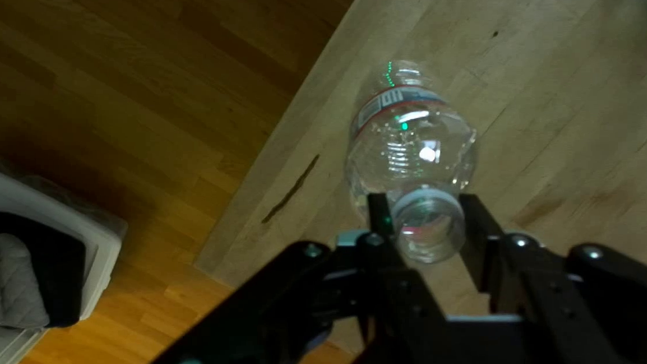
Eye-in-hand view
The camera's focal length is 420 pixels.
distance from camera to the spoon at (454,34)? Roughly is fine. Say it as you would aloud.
not in view
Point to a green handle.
not in this picture
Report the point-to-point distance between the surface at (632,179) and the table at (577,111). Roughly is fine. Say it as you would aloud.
eight centimetres
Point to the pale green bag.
not in view
